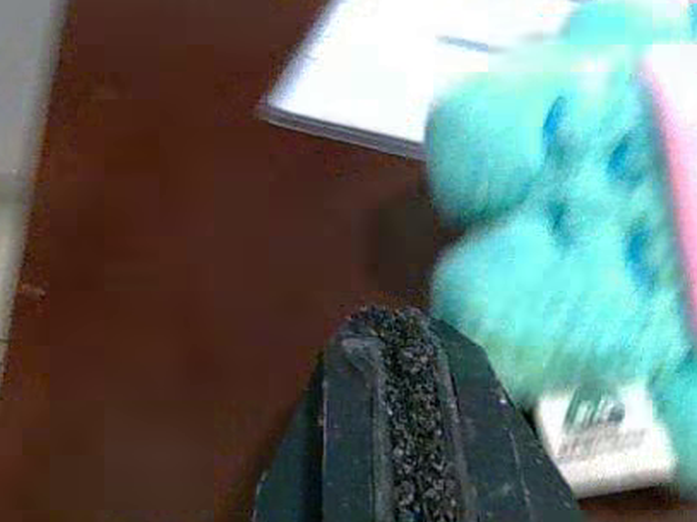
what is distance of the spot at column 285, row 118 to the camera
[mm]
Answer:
Around 163 millimetres
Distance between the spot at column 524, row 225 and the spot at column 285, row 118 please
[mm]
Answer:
Around 74 millimetres
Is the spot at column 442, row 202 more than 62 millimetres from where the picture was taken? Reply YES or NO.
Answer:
YES
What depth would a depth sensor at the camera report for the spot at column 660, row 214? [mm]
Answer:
Around 104 millimetres
